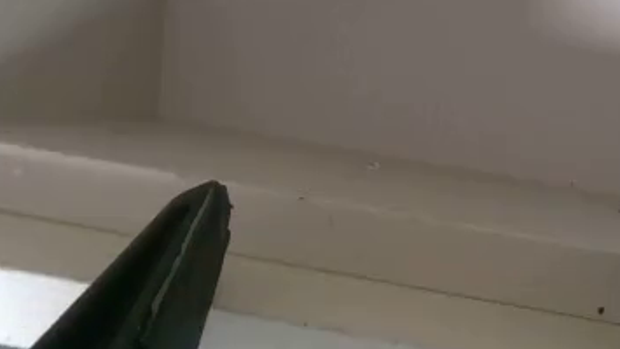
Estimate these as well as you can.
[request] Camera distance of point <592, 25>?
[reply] About 10.3 in.
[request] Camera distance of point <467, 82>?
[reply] About 10.9 in.
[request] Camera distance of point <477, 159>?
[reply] About 10.8 in.
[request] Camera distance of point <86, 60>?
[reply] About 9.9 in.
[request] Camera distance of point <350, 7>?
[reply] About 11.5 in.
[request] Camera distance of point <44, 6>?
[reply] About 8.9 in.
